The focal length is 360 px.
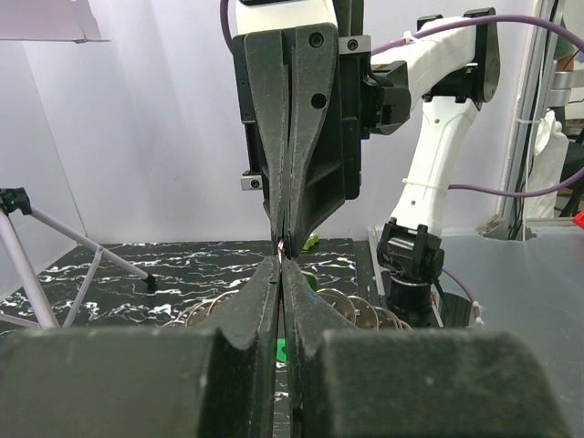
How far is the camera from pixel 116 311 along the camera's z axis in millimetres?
644

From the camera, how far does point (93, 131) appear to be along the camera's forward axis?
2.691 ft

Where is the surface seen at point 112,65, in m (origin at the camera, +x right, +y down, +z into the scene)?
(-0.362, -0.328, 0.742)

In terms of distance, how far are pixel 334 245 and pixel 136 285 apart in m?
0.426

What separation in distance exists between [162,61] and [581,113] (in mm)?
1857

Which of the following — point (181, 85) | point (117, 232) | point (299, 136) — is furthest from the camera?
point (117, 232)

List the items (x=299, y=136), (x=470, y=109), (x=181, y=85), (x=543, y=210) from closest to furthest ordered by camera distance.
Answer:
(x=299, y=136), (x=470, y=109), (x=181, y=85), (x=543, y=210)

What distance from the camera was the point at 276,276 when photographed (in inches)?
4.81

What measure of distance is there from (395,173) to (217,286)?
444mm

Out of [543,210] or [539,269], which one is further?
[543,210]

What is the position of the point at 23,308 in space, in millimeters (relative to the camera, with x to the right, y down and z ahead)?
(-502, 167, 677)

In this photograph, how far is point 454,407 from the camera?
0.096ft

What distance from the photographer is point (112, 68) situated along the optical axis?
2.443 ft

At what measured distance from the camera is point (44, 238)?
0.830 m

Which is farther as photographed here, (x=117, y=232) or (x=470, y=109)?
(x=117, y=232)

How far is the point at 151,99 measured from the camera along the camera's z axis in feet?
2.496

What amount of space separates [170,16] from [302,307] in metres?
0.757

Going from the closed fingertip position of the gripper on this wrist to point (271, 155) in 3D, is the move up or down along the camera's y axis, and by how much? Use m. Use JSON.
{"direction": "up", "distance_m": 0.051}

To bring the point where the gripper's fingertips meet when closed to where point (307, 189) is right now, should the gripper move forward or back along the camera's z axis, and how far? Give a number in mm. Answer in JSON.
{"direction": "forward", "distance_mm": 35}

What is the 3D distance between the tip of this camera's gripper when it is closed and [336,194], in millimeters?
83

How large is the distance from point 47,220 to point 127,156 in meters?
0.365

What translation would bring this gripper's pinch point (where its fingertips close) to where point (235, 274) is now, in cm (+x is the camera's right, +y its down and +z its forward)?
(-9.8, 8.7, 57.5)

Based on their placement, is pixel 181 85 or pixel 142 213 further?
pixel 142 213

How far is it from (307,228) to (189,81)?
0.656 m

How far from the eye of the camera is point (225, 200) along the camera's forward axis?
0.845 m

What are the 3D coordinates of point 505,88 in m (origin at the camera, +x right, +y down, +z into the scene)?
(0.421, -0.255, 0.677)

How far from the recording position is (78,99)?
0.792 meters
